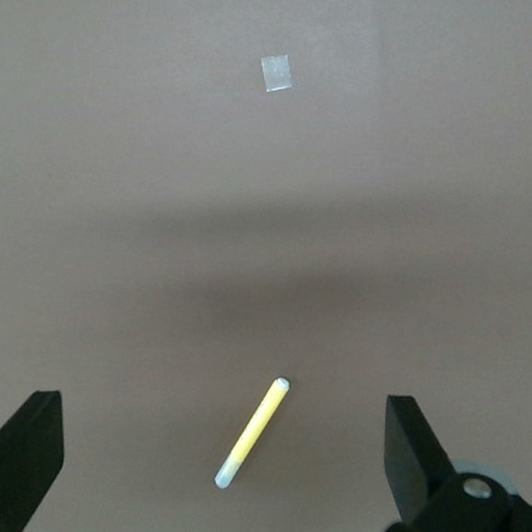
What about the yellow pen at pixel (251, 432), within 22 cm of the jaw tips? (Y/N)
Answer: N.
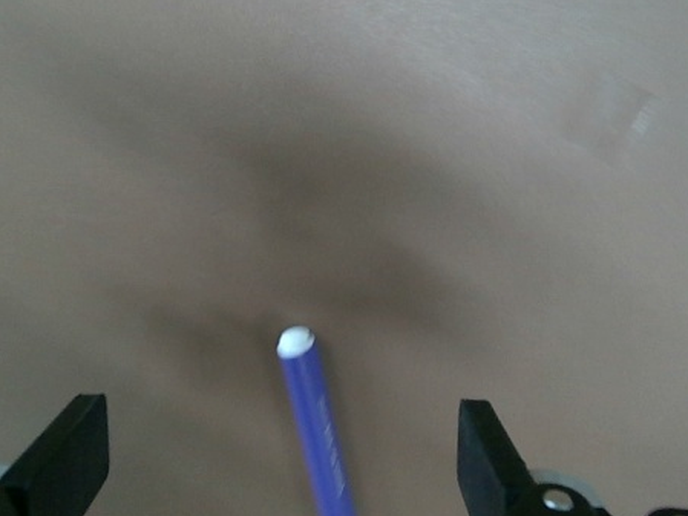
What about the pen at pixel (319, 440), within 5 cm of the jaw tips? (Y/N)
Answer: N.
